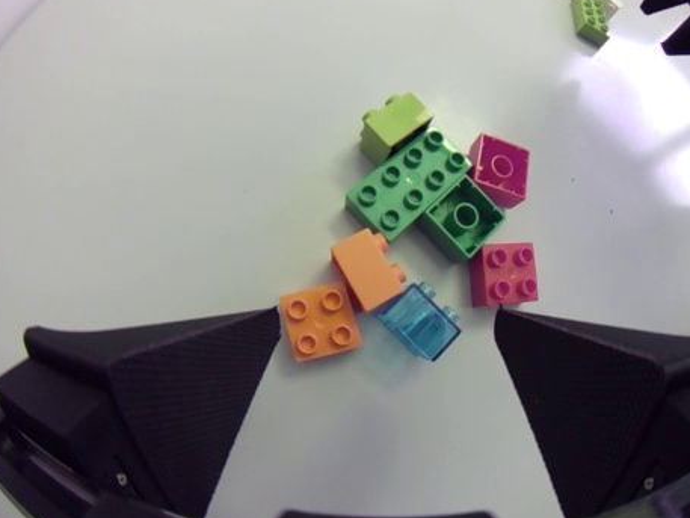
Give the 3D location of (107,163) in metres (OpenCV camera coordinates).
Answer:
(-0.160, -0.058, 0.182)

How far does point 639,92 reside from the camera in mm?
207

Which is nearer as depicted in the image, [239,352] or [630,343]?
[630,343]

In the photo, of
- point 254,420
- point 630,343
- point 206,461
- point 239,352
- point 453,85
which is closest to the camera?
point 630,343

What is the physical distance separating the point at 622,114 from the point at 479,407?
0.263 meters

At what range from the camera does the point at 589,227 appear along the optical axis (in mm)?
184

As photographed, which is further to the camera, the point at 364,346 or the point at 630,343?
the point at 364,346

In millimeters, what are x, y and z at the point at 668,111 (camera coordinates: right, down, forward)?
(328, -145, 207)

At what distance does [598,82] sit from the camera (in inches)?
8.06

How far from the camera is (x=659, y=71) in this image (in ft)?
0.710

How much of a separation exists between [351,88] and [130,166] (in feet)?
0.491

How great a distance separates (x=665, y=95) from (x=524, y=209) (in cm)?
26.8

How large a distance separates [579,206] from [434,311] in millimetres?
134

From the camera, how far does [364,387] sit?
168 millimetres

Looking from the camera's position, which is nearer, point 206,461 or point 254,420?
point 206,461

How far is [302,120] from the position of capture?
0.189m

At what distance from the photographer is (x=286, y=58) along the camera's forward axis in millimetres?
196

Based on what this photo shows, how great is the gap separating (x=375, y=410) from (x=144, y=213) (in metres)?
0.169

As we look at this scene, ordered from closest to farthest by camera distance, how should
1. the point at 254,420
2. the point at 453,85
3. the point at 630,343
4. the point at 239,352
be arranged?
the point at 630,343 → the point at 239,352 → the point at 254,420 → the point at 453,85

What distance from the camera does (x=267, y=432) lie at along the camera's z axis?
0.163 m

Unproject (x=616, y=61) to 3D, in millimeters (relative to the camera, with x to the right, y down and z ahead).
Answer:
(261, -189, 212)

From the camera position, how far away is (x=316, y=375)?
0.168 metres

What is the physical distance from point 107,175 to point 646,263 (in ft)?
1.257
